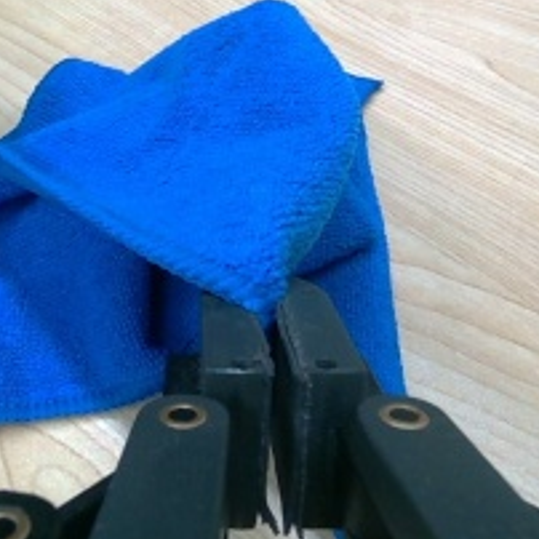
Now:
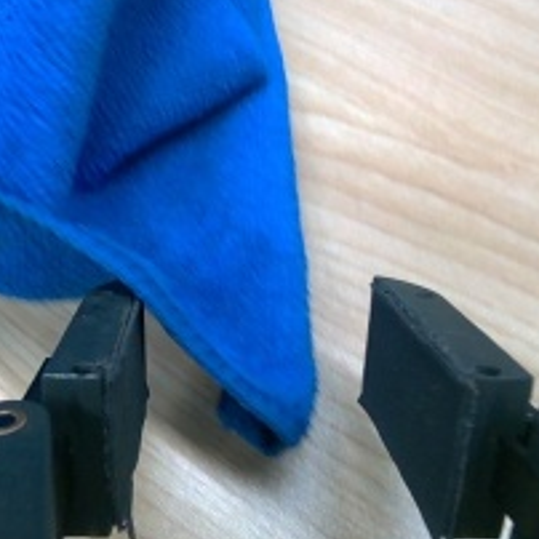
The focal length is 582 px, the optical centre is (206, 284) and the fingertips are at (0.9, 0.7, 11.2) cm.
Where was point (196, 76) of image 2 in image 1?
[325, 237]
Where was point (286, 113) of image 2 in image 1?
[388, 269]
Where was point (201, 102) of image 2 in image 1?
[325, 257]
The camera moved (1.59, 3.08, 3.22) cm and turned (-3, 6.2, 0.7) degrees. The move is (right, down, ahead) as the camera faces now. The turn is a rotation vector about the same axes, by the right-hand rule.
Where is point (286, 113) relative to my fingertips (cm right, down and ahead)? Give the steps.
In image 1: (388, 269)
Lens distortion: small
Corrected for the turn = (388, 269) rotated by (3, -6.2, -0.7) degrees = (321, 237)
Shift in y = 237 - 113 = 124 px
Pixels from centre = 237 - 284 = -47 px
Depth = (focal length * move down - pixels from centre * move ahead) / shift = (582 * 3.08 - (-47) * 3.22) / 124 = (1792.56 - (-151.34)) / 124 = 1943.9 / 124 = 15.7 cm
Right of the camera = (x - centre x) * depth / focal length = (286 - 206) * 15.7 / 582 = 2.2 cm
Down from the camera = (y - centre y) * depth / focal length = (113 - 284) * 15.7 / 582 = -4.6 cm
Offset = (right, down, depth) - fingertips = (2.2, -4.6, 15.7) - (0.9, 0.7, 11.2) = (1.3, -5.3, 4.5) cm
Between the fingers? no
